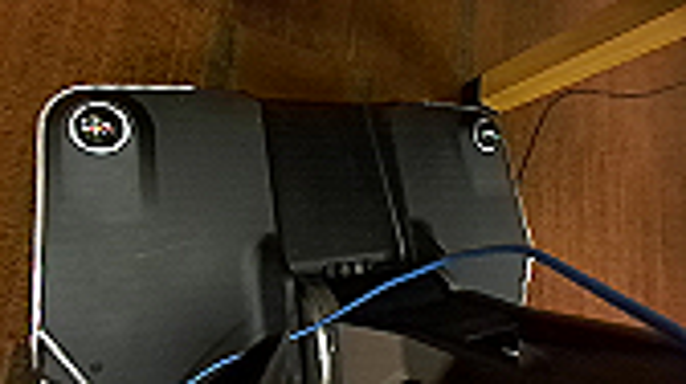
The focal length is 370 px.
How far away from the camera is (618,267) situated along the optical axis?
1.211m

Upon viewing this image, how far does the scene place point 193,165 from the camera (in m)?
0.416

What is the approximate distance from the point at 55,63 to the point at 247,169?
422 millimetres

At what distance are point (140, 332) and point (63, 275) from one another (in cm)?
8.9

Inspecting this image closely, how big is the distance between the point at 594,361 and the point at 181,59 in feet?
2.392

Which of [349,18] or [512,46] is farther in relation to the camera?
[512,46]

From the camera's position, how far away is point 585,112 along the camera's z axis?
1.249 metres

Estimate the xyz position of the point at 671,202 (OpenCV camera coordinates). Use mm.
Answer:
(1257, 37, 1415)

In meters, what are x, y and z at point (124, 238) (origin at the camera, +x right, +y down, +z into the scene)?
(-0.221, 0.047, 0.374)

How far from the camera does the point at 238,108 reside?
1.484ft

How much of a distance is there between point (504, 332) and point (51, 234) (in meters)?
0.407

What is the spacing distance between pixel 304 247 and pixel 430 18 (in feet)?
2.608

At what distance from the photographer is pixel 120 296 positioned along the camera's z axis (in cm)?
36.3

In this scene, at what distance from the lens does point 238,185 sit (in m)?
0.428

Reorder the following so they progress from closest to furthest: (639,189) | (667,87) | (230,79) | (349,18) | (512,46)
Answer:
(230,79)
(349,18)
(512,46)
(639,189)
(667,87)

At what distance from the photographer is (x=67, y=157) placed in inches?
14.38

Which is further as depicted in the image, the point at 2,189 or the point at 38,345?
the point at 2,189

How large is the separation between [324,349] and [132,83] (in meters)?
0.567

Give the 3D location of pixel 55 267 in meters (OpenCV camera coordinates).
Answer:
(-0.270, 0.071, 0.347)

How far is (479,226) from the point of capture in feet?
1.862

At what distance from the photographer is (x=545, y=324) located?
0.873 feet

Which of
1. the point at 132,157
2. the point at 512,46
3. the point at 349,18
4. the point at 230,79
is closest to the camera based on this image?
the point at 132,157

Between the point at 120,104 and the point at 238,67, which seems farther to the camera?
the point at 238,67
